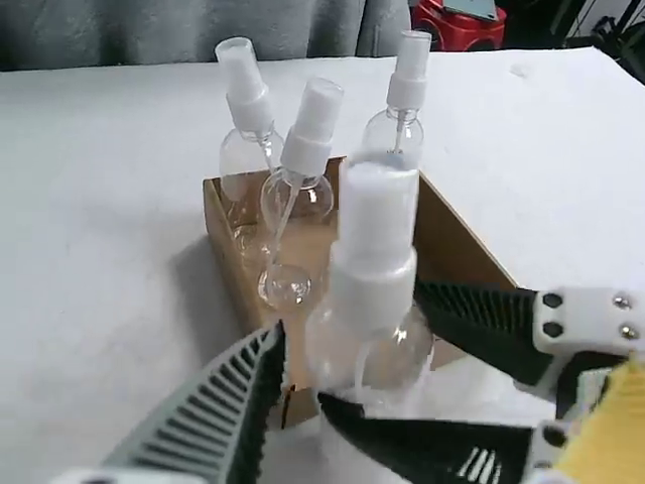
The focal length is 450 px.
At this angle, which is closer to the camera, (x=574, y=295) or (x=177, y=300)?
(x=574, y=295)

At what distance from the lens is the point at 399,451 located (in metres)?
0.123

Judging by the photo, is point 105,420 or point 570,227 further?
point 570,227

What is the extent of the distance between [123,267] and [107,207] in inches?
2.33

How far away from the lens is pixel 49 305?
0.905ft

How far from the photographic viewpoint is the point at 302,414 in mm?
239

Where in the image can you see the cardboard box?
(220,223)

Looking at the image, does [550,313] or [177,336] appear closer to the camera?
[550,313]

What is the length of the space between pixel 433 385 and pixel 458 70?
0.372m

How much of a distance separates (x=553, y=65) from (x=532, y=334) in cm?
50.5

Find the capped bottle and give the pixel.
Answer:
[371, 303]

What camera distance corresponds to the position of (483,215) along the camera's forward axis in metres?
0.361

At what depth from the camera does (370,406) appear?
0.139 m

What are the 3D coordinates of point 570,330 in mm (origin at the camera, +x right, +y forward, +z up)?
(69, 129, -25)

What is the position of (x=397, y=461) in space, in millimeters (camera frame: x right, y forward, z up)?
(19, 122, -58)

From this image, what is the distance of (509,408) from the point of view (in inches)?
10.52

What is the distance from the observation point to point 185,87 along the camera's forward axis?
1.435ft

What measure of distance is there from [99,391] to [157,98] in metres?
0.278

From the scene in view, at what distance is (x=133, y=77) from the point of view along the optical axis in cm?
44.1
